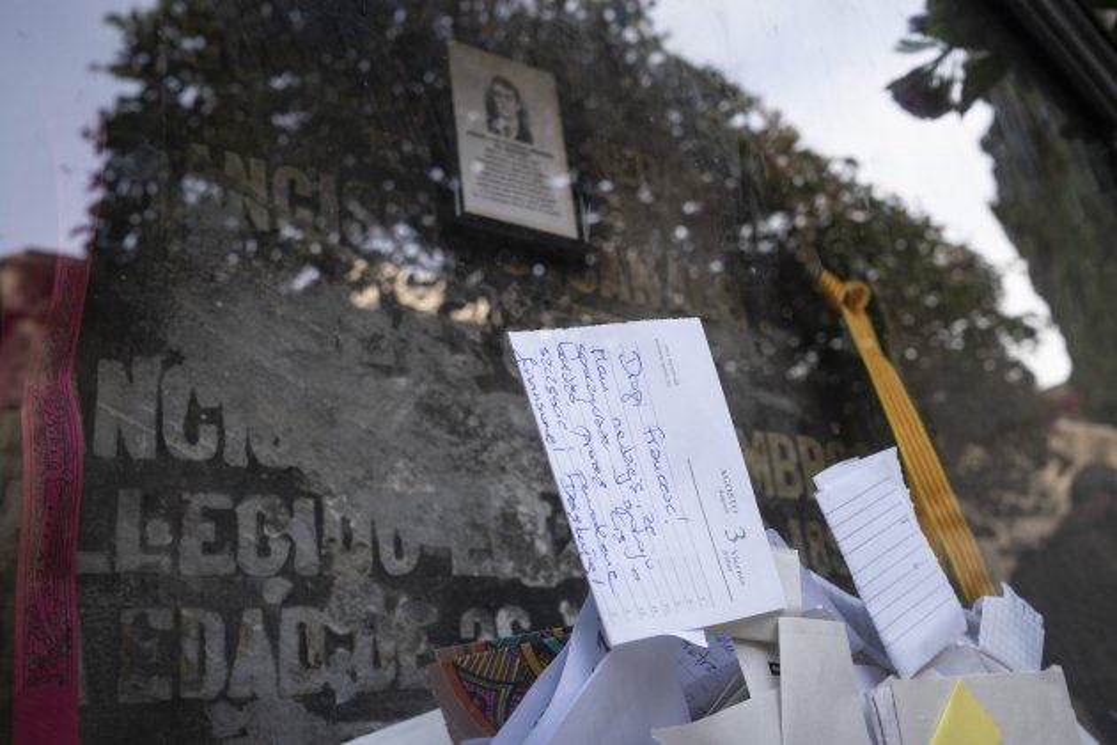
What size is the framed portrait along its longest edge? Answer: 134 mm
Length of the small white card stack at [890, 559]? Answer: 99 mm
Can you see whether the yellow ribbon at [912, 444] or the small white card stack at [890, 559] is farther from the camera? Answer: the yellow ribbon
